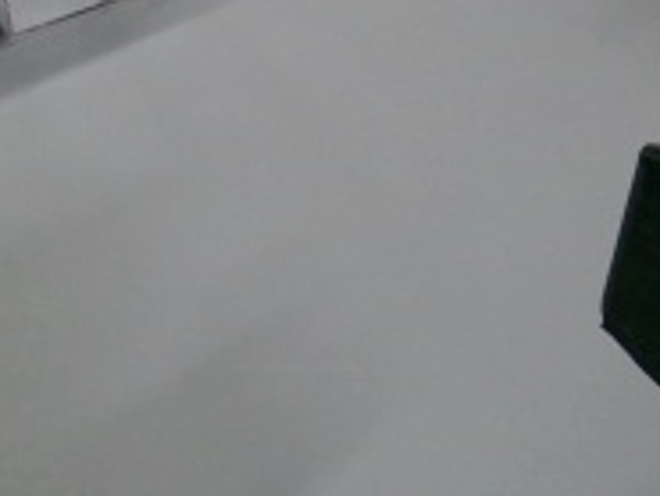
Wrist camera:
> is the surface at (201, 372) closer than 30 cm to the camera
Yes
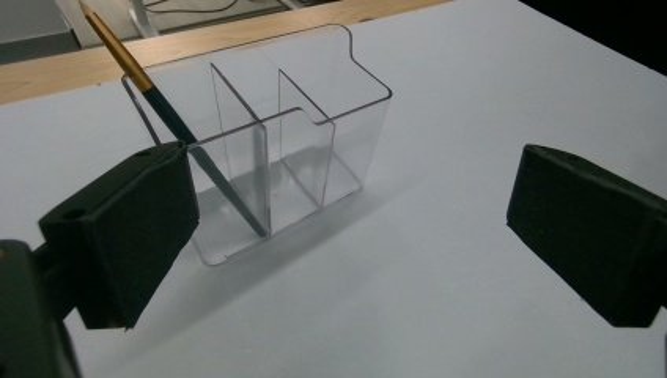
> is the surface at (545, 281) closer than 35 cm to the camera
Yes
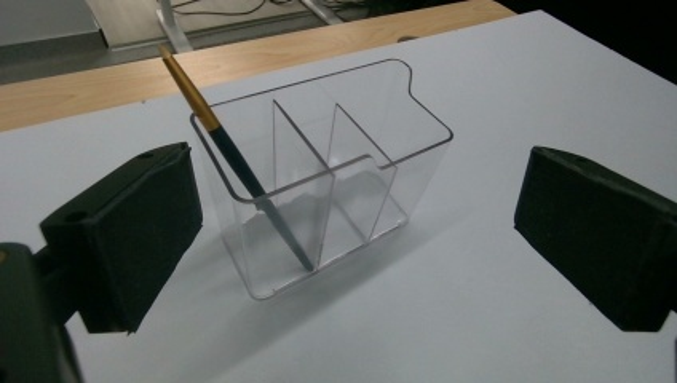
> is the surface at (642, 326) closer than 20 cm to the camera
Yes
